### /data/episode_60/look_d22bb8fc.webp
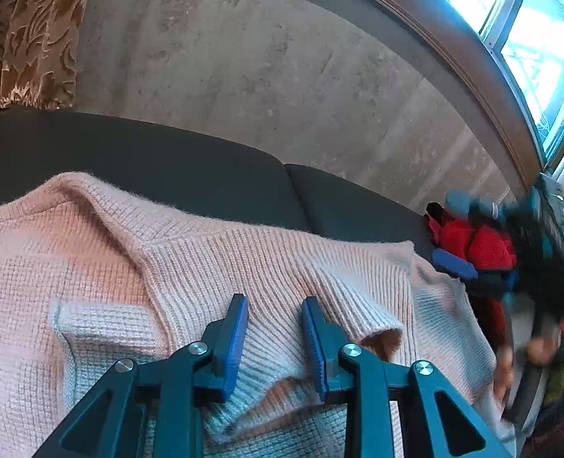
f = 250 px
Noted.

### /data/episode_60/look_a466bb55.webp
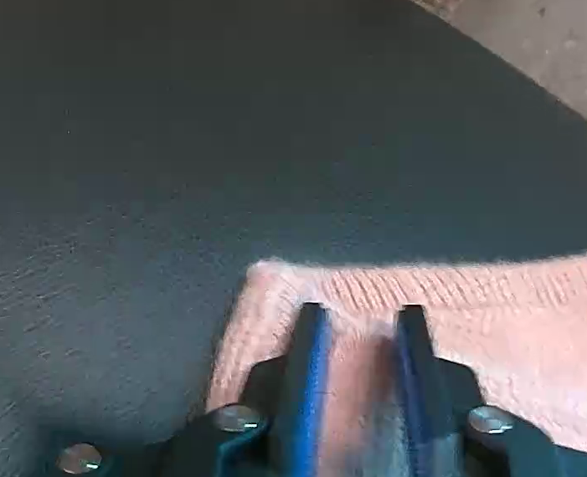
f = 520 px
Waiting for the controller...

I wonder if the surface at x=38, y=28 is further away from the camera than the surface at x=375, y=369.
yes
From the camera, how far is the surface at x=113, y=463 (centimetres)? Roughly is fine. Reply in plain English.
From the lens, the surface at x=113, y=463 is about 7 cm away.
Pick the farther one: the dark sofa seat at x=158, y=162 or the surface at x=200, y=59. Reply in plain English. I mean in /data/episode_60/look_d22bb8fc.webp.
Comparing the surface at x=200, y=59 and the dark sofa seat at x=158, y=162, the more distant object is the surface at x=200, y=59.
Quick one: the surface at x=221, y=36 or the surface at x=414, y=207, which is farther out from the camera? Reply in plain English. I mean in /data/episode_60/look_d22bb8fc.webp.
Of the surface at x=414, y=207 and the surface at x=221, y=36, the one sitting further away is the surface at x=414, y=207.
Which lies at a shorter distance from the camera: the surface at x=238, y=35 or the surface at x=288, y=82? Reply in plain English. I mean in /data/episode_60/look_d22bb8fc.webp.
Between the surface at x=238, y=35 and the surface at x=288, y=82, the lens is nearest to the surface at x=238, y=35.
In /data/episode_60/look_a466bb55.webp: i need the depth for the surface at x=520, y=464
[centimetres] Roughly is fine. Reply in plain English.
By my estimate, the surface at x=520, y=464 is 7 cm from the camera.
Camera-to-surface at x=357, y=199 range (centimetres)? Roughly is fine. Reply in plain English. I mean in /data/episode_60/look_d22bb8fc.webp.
The z-distance from the camera to the surface at x=357, y=199 is 34 cm.
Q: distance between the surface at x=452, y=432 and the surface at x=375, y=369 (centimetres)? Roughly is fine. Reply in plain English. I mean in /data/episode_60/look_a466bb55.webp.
Between the surface at x=452, y=432 and the surface at x=375, y=369, the distance is 4 cm.
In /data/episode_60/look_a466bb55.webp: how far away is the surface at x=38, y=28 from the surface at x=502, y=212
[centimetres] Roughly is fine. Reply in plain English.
The segment joining the surface at x=502, y=212 and the surface at x=38, y=28 has a length of 17 cm.
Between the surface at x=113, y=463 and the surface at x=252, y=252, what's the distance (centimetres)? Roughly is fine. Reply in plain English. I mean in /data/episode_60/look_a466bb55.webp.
The distance from the surface at x=113, y=463 to the surface at x=252, y=252 is 7 cm.
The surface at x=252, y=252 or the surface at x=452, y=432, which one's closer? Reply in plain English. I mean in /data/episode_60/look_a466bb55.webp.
The nearer to the camera, of the surface at x=452, y=432 and the surface at x=252, y=252, is the surface at x=452, y=432.
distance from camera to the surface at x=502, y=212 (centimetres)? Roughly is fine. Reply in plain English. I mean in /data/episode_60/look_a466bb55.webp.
The distance between the camera and the surface at x=502, y=212 comes out to 17 cm.
